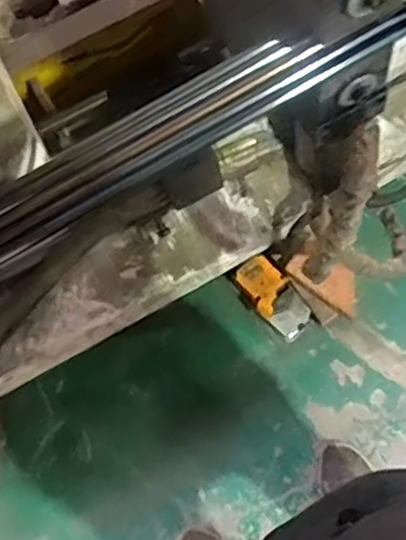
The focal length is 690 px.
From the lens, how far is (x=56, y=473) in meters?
1.487

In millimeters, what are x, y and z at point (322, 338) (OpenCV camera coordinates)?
(260, 149, 1509)

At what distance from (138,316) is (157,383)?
0.178 metres

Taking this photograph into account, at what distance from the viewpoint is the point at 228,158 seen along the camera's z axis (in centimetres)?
120.8

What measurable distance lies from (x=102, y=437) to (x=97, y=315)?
28.6 centimetres

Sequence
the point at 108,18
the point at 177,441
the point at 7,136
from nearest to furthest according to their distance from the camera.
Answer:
1. the point at 7,136
2. the point at 108,18
3. the point at 177,441

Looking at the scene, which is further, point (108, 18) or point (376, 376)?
point (376, 376)

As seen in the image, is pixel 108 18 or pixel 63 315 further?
pixel 63 315

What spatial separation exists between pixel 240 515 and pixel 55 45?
96.7cm

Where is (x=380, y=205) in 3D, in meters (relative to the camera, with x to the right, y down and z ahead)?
(0.342, -0.125, 1.309)

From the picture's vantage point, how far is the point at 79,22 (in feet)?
3.658

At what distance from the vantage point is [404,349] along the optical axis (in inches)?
59.39

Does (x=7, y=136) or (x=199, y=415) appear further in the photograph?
(x=199, y=415)

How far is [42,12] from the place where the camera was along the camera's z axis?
1.261 m

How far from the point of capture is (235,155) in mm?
1214

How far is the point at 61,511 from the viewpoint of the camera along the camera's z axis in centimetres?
146.3

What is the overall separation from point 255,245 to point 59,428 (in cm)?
56.5

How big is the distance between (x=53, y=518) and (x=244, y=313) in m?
0.566

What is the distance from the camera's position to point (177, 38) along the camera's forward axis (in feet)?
3.747

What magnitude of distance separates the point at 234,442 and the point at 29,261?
22.98 inches

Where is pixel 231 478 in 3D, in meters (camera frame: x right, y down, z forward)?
(0.061, 0.431, 1.473)

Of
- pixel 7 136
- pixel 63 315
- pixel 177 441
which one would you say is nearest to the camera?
pixel 7 136

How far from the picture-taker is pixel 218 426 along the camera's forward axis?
59.50 inches
